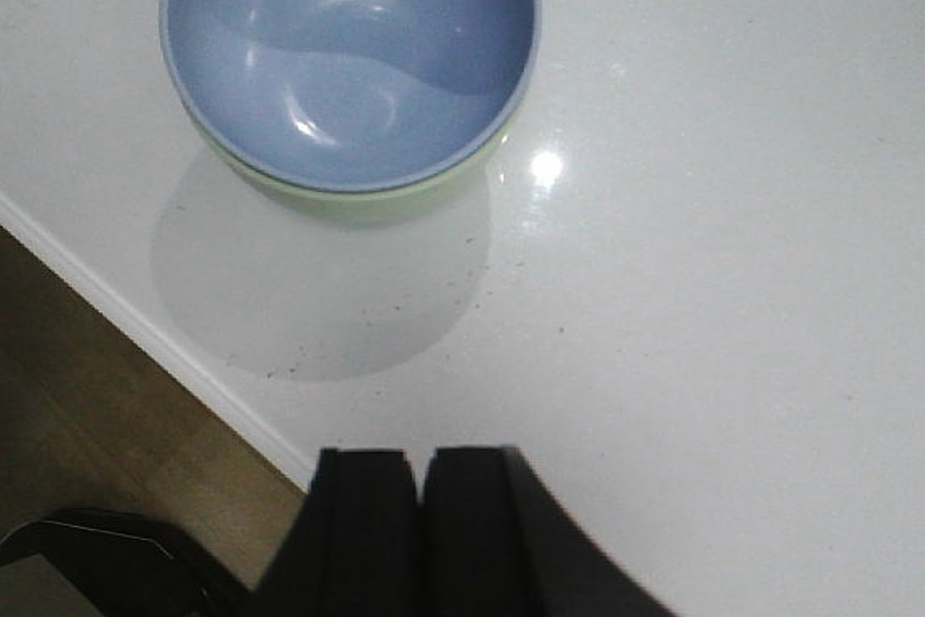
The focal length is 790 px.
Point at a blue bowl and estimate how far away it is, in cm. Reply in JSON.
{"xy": [345, 63], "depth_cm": 34.1}
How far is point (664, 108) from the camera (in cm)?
35.7
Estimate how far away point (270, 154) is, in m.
0.312
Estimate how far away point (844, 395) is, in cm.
30.4
